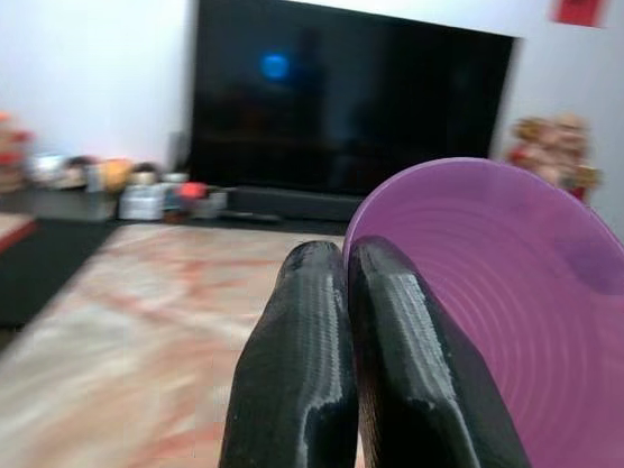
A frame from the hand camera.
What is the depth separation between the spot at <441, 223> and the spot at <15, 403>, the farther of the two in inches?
9
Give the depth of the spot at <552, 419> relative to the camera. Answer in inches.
4
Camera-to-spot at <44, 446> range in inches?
12
